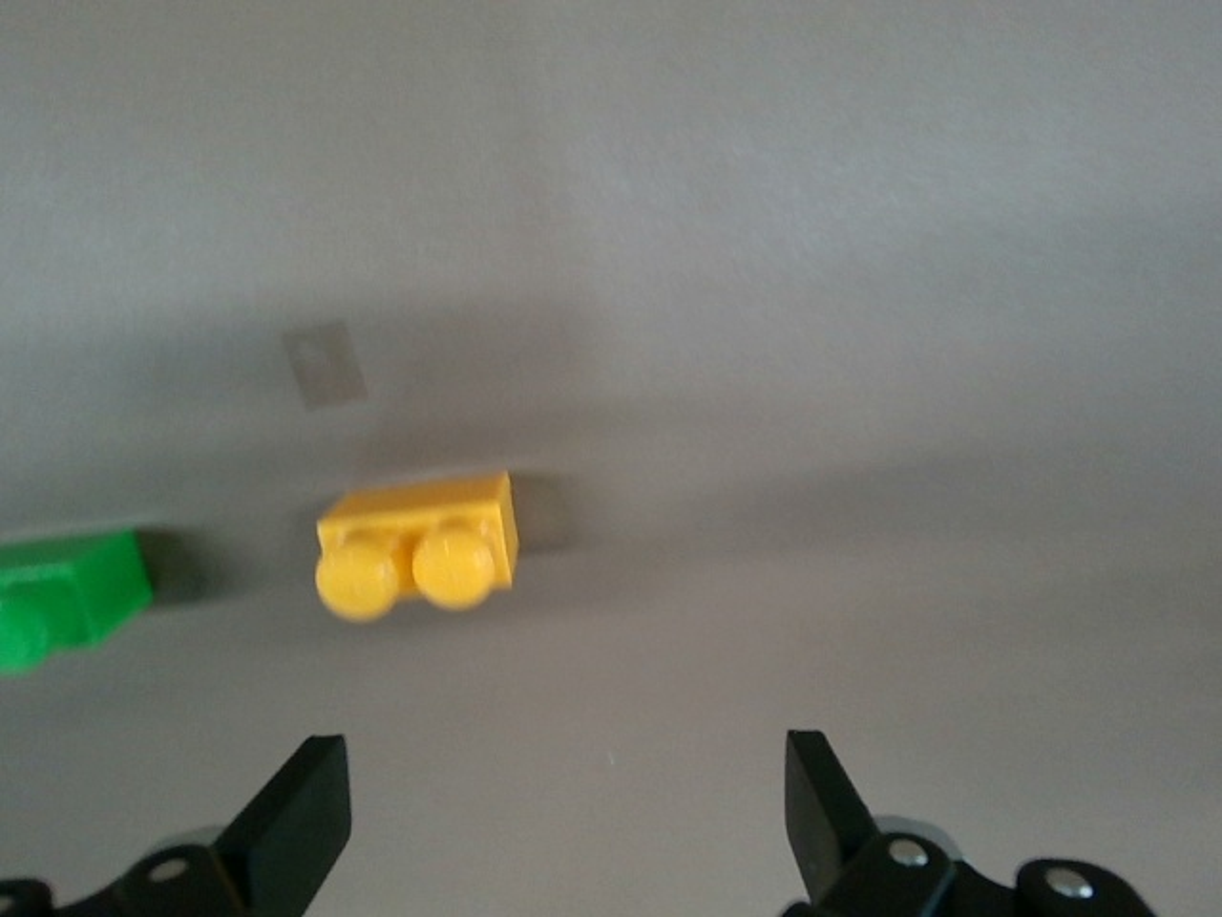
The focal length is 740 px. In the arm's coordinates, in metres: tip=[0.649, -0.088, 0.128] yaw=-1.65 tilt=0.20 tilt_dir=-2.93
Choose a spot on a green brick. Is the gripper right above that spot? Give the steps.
Green brick: pixel (69, 595)
Where the gripper would land: (570, 523)
Gap right in the image: about -0.175 m
Gap up in the image: about -0.006 m
Image right, in the arm's axes = (cos(yaw), sin(yaw)) = (cos(-1.65), sin(-1.65)) = (-0.079, -0.997)
Image up, in the arm's axes = (-sin(yaw), cos(yaw)) = (0.997, -0.079)
Move = gap right * image right + gap up * image up = -0.175 * (-0.079, -0.997) + (-0.006) * (0.997, -0.079) = (0.008, 0.175) m
New position = tip + move = (0.649, -0.088) + (0.008, 0.175) = (0.657, 0.087) m
Length of the move = sqrt(0.008^2 + 0.175^2) = 0.175 m
Lined up (within 0.02 m)? 0.175 >= 0.02, so no
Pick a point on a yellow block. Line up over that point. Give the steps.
Yellow block: pixel (415, 553)
Where the gripper would land: (570, 523)
Gap right in the image: about -0.054 m
Gap up in the image: about 0.007 m (measured in the arm's xy plane; from this camera angle, the point appears below the landing spot)
Image right, in the arm's axes = (cos(yaw), sin(yaw)) = (cos(-1.65), sin(-1.65)) = (-0.079, -0.997)
Image up, in the arm's axes = (-sin(yaw), cos(yaw)) = (0.997, -0.079)
Move = gap right * image right + gap up * image up = -0.054 * (-0.079, -0.997) + 0.007 * (0.997, -0.079) = (0.011, 0.053) m
New position = tip + move = (0.649, -0.088) + (0.011, 0.053) = (0.660, -0.035) m
Length of the move = sqrt(0.011^2 + 0.053^2) = 0.054 m
Lined up to begin with (within 0.02 m)? 0.054 >= 0.02, so no
